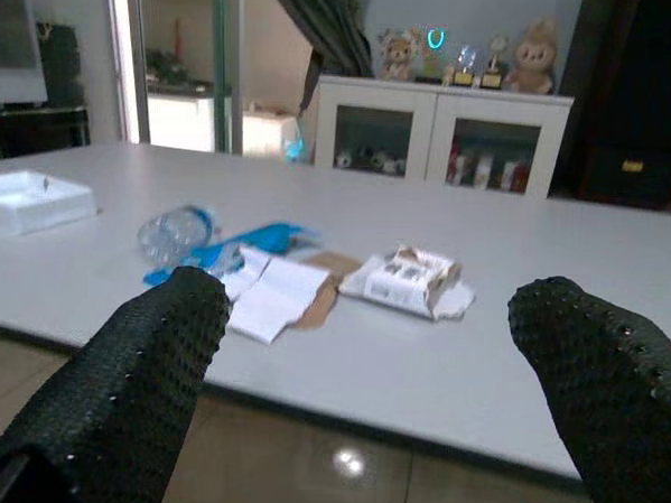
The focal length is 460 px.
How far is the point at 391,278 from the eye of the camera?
407 millimetres

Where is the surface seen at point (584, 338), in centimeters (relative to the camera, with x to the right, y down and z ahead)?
(4.4, 1.6, 8.0)

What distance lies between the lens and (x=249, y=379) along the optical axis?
0.302m

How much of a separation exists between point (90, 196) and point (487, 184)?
1.078 m

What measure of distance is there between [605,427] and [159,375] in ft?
0.238

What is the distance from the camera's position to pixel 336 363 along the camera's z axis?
326 millimetres

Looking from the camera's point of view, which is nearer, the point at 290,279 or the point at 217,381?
the point at 217,381

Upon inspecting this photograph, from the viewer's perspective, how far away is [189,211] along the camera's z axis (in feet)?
1.636

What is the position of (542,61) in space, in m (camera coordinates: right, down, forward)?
(0.636, -0.585, 1.380)

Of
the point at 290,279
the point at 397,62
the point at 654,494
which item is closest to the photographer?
the point at 654,494

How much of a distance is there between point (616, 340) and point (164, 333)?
0.240ft

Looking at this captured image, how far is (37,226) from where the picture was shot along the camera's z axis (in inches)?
21.02

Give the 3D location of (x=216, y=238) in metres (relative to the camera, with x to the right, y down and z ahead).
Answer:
(-0.136, -0.015, 0.520)

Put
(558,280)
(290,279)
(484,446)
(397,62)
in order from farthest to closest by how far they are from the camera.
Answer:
(397,62) > (290,279) > (484,446) > (558,280)

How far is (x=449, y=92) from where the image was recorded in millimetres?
1254

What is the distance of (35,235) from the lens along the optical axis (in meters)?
0.508

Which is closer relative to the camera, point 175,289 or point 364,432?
point 175,289

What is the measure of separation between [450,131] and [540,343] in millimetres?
1276

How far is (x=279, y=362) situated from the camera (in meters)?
0.323

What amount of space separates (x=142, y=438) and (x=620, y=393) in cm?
7.3

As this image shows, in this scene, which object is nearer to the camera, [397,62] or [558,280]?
[558,280]

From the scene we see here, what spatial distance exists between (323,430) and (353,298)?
15.3 cm

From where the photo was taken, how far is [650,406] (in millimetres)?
64
